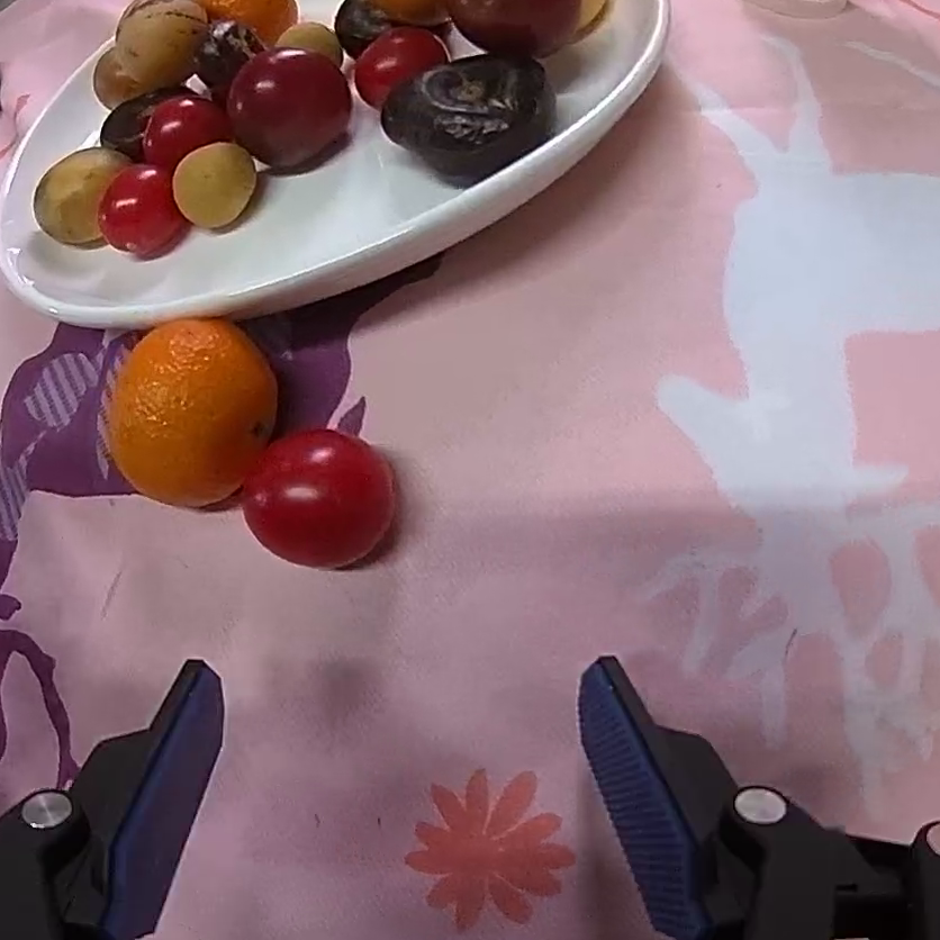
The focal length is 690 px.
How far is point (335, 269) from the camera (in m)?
0.147
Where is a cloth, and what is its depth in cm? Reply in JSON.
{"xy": [885, 404], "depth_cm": 13.0}
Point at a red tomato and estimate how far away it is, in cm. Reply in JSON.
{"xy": [316, 489], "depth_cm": 14.0}
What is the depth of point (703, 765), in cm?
8.5
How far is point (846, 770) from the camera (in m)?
0.108
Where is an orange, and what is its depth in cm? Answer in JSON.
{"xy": [191, 404], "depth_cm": 14.3}
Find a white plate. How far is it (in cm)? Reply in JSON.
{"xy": [323, 231], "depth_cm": 19.2}
